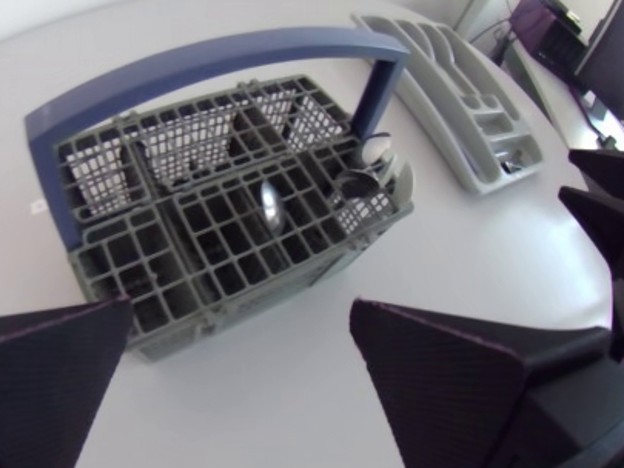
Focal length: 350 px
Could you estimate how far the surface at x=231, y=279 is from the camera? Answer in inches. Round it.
Around 7 inches
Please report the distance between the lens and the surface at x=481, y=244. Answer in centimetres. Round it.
Around 43 centimetres
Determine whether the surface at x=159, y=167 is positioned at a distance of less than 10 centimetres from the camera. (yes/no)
No
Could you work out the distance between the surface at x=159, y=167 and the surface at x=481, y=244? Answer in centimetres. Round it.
Around 40 centimetres
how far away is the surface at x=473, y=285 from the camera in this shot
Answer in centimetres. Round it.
Around 39 centimetres
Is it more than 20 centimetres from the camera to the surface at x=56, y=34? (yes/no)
Yes
